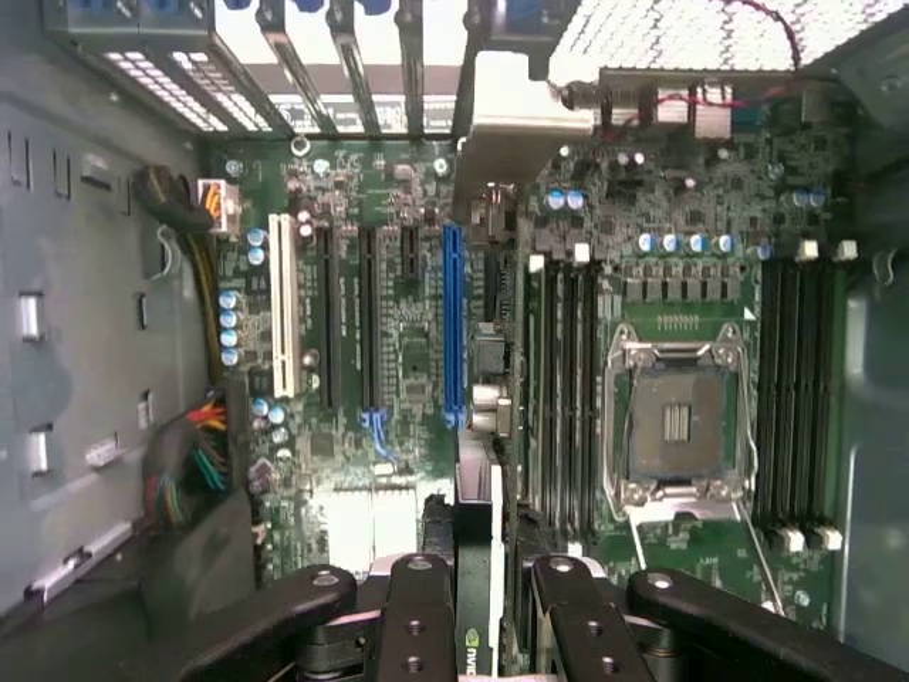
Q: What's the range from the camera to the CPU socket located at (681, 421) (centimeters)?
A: about 29.0 cm
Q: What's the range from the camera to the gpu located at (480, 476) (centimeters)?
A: about 13.7 cm
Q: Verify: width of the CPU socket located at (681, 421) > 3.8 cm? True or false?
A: true
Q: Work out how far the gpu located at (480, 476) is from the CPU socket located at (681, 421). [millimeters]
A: about 189 mm
